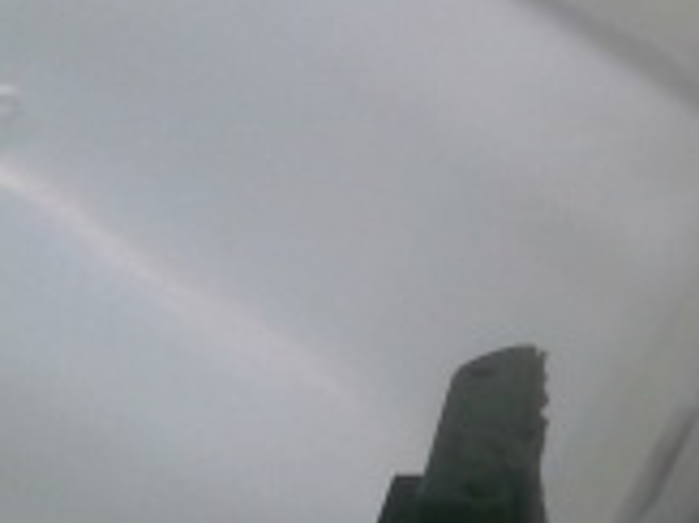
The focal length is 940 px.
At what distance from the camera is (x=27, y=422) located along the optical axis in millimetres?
174

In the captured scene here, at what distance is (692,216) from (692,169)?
12 mm

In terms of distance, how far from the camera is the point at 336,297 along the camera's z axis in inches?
7.18

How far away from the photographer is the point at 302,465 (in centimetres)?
16.7

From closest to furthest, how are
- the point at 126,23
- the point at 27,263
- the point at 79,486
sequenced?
the point at 79,486 < the point at 27,263 < the point at 126,23

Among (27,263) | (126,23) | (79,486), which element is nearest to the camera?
(79,486)

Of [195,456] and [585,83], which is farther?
[585,83]

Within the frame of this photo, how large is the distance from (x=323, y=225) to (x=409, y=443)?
0.157ft

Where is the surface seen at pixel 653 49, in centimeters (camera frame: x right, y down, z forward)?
(6.9, -4.8, 20.7)

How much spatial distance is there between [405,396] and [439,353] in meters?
0.01

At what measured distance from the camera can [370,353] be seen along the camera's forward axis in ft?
0.58

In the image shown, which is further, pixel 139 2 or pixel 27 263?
pixel 139 2

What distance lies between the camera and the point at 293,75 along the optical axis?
0.678ft

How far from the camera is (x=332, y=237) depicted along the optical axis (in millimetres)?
189

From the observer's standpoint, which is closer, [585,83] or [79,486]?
[79,486]

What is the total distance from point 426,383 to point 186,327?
4.5cm

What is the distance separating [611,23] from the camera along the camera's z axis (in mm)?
211

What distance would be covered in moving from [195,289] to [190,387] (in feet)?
0.07

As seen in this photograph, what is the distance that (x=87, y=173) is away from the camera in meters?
0.20

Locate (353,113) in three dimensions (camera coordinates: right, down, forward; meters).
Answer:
(0.002, -0.030, 0.202)

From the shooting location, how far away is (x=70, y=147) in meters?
0.20

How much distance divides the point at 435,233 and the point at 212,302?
0.04m

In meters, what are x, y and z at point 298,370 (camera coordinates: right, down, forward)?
(-0.009, 0.020, 0.176)
